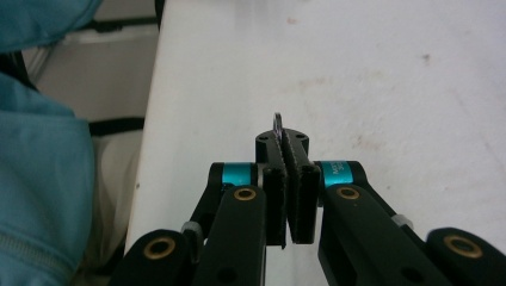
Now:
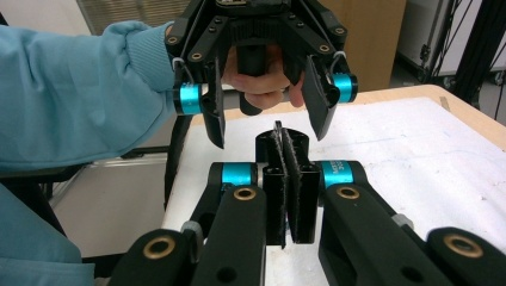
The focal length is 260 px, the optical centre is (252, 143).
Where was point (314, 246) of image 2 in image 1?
[356, 75]
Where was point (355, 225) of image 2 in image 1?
on the gripper
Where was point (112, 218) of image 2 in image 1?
[101, 98]
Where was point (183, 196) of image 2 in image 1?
[180, 28]
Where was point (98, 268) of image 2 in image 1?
[93, 132]
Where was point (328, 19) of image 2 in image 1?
out of view
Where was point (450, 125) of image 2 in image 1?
out of view
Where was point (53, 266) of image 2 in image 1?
[35, 117]
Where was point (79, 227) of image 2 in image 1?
[67, 107]
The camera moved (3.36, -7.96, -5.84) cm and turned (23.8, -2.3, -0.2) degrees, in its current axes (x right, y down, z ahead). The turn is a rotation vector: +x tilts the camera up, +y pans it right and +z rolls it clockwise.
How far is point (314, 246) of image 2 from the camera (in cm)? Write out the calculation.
In image 1: (356, 75)
Lens distortion: small
Corrected for the turn = (356, 75) rotated by (-23.8, 2.3, 0.2) degrees = (366, 185)
Shift in y = 185 - 246 = -61 px
Pixels from centre = 185 - 143 = 42 px
Depth = (focal length · move down - pixels from centre · move ahead) / shift = (260 · (-7.96) - 42 · (-5.84)) / (-61) = (-2069.6 - (-245.28)) / (-61) = -1824.32 / (-61) = 29.9 cm
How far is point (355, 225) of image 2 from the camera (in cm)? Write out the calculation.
In image 1: it moves with the camera, so can't triangulate
Estimated depth ≈ 5.9 cm
